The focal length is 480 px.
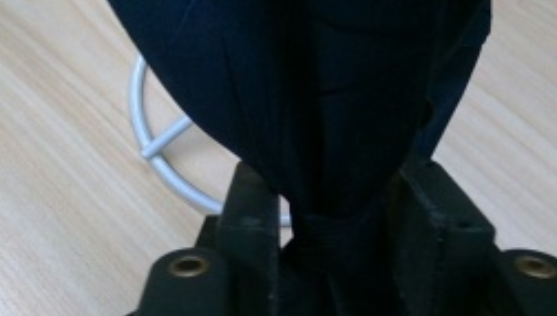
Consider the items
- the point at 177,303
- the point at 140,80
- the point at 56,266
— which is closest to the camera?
the point at 177,303

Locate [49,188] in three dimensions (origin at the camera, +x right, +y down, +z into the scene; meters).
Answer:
(-0.100, 0.014, 0.213)

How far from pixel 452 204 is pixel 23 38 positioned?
0.771ft

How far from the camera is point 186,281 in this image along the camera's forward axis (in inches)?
2.67

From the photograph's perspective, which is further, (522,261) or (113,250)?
(113,250)

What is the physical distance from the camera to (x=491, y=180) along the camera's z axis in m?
0.221

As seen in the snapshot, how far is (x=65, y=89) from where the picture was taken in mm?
232

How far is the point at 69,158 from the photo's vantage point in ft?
0.718

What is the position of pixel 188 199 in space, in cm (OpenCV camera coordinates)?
(-3.9, 1.8, 21.1)

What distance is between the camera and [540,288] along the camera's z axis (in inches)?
2.53

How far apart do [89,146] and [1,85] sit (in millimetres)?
56

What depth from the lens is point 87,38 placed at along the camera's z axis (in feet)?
0.796

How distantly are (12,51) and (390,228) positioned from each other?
22.1cm

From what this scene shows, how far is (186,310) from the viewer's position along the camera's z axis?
0.203 feet

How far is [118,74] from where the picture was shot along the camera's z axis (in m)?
0.236

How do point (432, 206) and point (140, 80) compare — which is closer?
point (432, 206)

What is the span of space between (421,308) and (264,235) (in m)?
0.029

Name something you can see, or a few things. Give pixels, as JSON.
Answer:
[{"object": "dark navy cloth", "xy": [312, 62]}]
